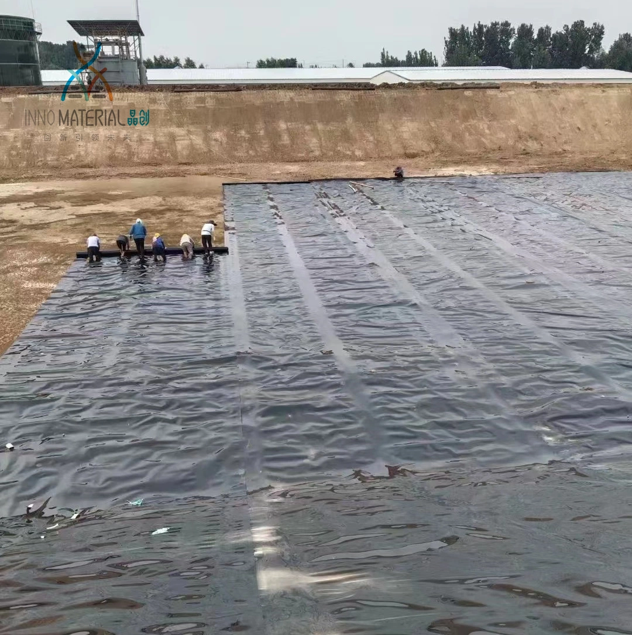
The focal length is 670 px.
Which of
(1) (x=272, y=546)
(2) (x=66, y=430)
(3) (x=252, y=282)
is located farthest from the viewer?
(3) (x=252, y=282)

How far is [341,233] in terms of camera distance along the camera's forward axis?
25.1 metres

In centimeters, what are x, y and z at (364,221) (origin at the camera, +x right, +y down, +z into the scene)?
(196, -385, 2697)

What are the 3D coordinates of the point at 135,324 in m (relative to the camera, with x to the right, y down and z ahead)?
(-4.27, 0.17, 15.85)

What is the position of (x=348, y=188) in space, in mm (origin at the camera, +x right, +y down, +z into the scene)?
(1663, -6576, 34344)

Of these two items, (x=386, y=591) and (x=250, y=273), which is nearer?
(x=386, y=591)

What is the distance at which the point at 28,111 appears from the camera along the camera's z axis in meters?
45.9

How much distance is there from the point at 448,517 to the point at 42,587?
483 centimetres

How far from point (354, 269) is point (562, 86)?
1601 inches

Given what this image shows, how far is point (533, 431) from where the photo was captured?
11.0m

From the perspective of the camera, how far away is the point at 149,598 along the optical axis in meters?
6.91

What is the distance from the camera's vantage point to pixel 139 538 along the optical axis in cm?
836

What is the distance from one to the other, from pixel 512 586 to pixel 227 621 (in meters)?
2.86

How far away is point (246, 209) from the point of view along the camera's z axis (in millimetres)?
29703

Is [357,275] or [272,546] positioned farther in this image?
[357,275]

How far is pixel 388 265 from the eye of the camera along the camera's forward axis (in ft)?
68.2

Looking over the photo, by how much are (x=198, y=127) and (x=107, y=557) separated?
136 feet

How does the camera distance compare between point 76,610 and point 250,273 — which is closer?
point 76,610

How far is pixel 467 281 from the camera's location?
18953 millimetres

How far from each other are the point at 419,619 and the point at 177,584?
264cm

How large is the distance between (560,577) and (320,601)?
2.49 m

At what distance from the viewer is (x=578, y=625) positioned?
6.03 m

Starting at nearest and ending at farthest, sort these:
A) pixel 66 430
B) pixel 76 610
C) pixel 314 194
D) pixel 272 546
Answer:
pixel 76 610
pixel 272 546
pixel 66 430
pixel 314 194
